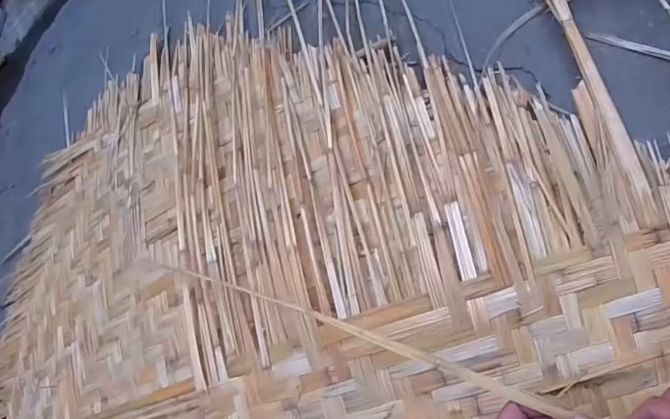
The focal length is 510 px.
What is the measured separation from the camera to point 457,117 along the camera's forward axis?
0.582 meters

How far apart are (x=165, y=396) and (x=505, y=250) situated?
1.706ft

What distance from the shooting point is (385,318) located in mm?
550

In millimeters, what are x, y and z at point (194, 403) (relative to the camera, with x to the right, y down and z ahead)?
(-206, 250, 657)

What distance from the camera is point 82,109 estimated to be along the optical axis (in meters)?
1.010

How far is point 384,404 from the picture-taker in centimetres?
53.5

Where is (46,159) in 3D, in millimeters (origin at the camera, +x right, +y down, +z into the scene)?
(-642, -138, 996)

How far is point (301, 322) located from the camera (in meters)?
0.601

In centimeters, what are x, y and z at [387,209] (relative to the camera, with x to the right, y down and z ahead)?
(6.2, 0.0, 60.1)

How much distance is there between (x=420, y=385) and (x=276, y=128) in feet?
1.296

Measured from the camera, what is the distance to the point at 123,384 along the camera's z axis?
0.742 metres

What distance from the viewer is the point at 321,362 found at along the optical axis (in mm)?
581

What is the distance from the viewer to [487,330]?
503 millimetres

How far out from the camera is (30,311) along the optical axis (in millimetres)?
929
